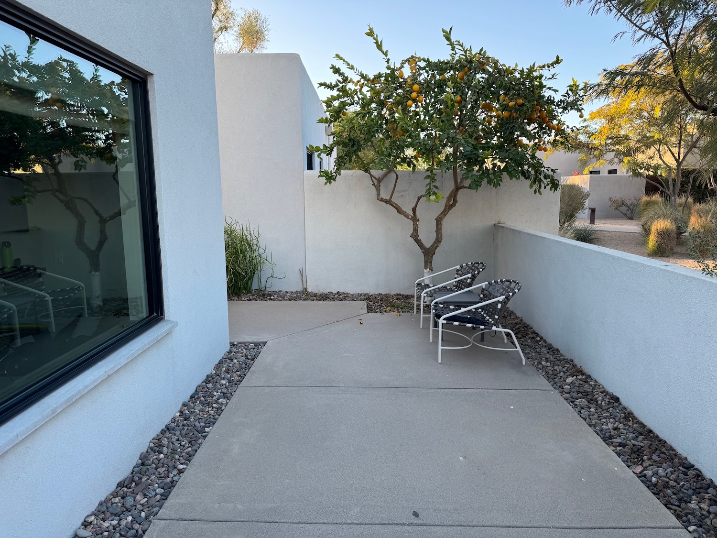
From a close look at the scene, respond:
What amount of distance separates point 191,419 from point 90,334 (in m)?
1.07

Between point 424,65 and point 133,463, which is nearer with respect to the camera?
point 133,463

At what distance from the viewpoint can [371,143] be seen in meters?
6.31

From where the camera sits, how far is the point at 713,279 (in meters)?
2.56

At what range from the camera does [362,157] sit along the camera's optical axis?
7055 mm

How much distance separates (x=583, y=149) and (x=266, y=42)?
11.0 meters

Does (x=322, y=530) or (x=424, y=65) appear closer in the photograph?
(x=322, y=530)

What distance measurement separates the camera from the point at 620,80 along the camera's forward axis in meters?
6.73

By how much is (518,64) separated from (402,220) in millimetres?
2587

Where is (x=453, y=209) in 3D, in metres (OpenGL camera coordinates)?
(1.40, 0.88, -7.13)

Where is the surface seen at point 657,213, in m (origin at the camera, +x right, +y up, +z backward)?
(7.01, 1.30, -11.41)

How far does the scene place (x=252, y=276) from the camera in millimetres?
7301

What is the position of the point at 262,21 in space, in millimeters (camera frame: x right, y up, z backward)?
(-3133, 8095, -15875)

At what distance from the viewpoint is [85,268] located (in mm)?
2650

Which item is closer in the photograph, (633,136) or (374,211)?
(374,211)

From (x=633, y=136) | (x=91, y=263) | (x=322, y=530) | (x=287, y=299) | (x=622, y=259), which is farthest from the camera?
(x=633, y=136)

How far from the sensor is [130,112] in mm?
3062

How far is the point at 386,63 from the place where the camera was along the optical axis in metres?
5.88

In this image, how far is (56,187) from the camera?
244 centimetres

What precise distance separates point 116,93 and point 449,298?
139 inches

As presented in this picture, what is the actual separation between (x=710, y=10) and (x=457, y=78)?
9.12 ft

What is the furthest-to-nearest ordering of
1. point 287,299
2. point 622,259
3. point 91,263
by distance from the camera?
point 287,299
point 622,259
point 91,263

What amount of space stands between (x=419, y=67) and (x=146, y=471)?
16.9ft
